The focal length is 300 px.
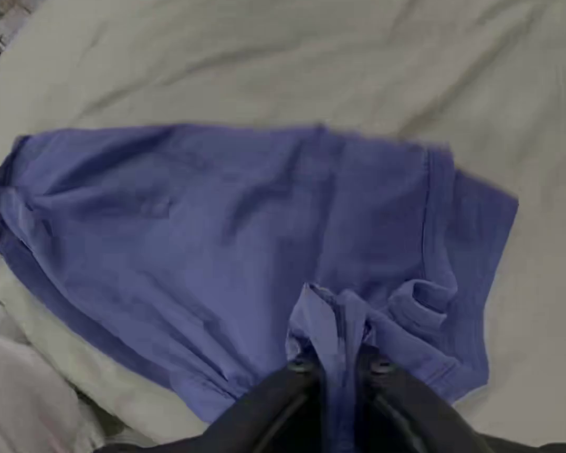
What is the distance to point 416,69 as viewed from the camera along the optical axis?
19.2 centimetres

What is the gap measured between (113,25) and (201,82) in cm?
28.1

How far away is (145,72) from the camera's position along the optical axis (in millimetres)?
272

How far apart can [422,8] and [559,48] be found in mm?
146

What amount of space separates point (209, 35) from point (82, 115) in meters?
0.172

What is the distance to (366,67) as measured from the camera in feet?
0.666

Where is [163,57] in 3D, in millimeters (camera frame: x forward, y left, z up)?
(272, 135, 176)

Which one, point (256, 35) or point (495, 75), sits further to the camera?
point (256, 35)

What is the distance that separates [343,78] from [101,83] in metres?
0.287

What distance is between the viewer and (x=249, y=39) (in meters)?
0.245

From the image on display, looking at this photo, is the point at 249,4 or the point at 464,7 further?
the point at 249,4

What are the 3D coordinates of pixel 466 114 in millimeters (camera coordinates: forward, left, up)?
(179, -131, 83)

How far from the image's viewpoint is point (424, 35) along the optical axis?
0.199 metres

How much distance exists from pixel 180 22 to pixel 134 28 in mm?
91

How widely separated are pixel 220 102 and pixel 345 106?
0.102 m

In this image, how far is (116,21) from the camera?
1.130 feet

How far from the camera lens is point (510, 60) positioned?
17.3 cm

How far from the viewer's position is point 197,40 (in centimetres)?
26.5

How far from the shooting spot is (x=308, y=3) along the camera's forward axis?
0.243 metres

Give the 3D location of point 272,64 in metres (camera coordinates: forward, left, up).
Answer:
(0.223, 0.013, 0.133)
